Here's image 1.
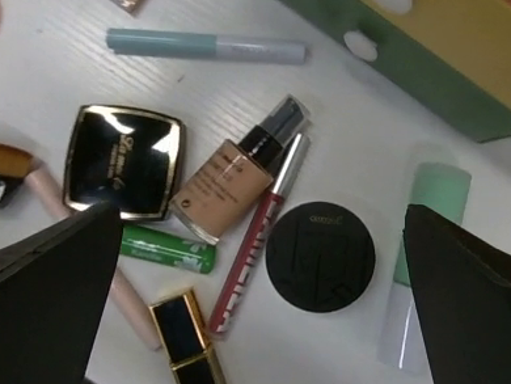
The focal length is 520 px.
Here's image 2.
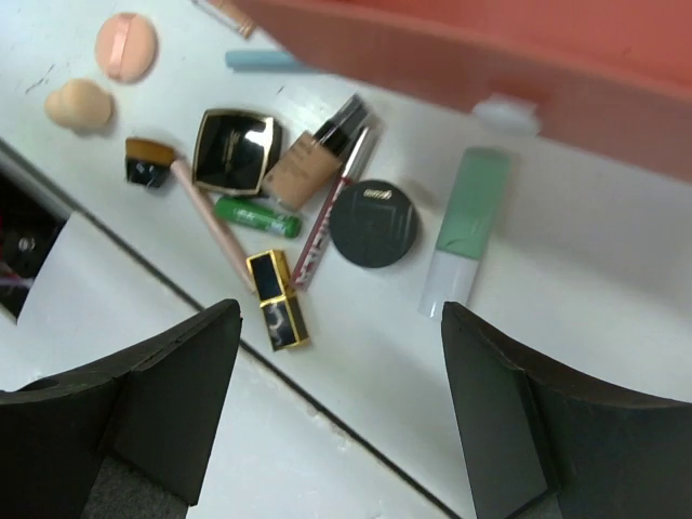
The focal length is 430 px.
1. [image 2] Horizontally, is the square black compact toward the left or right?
Left
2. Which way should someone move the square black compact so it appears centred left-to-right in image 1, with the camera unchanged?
Right
